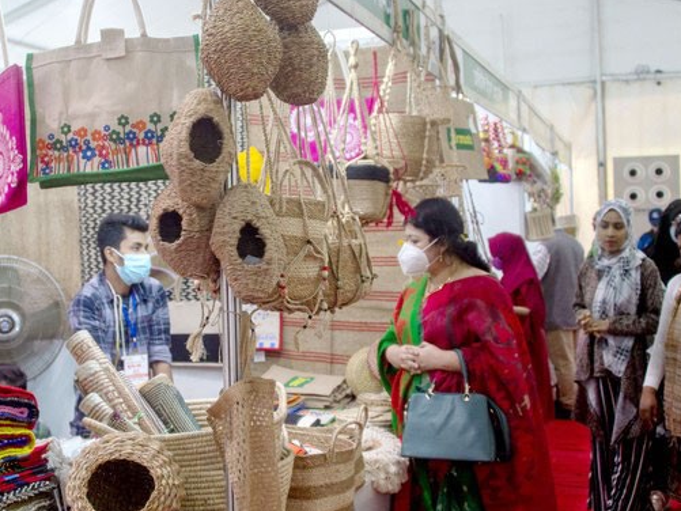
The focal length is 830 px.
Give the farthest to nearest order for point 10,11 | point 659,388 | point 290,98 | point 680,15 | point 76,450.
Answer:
point 680,15 → point 10,11 → point 659,388 → point 76,450 → point 290,98

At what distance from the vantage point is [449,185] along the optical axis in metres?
3.58

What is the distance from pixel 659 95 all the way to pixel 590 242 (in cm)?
218

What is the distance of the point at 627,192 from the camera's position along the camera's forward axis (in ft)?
36.1

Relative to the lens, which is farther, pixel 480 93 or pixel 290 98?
pixel 480 93

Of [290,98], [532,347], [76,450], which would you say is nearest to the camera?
[290,98]

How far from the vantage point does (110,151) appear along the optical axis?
69.0 inches

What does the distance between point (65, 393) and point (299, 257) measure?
3.58 meters

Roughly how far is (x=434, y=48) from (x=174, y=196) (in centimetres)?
266

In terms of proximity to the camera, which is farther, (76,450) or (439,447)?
(439,447)

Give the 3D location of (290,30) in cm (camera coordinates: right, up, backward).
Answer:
(-10, 45, -165)

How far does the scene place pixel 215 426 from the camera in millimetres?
1578

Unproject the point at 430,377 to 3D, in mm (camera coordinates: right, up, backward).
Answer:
(300, -413, -2860)

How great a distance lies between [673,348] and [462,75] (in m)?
1.94

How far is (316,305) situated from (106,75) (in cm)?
67

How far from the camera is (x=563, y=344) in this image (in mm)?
6894

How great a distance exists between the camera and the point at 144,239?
11.5 feet

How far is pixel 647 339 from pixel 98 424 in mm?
2788

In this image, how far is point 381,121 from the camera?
9.70 ft

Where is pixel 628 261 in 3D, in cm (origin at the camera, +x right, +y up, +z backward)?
(131, -3, -394)

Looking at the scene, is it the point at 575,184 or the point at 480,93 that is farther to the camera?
the point at 575,184

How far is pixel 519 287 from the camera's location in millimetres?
5527

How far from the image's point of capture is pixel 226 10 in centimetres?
146
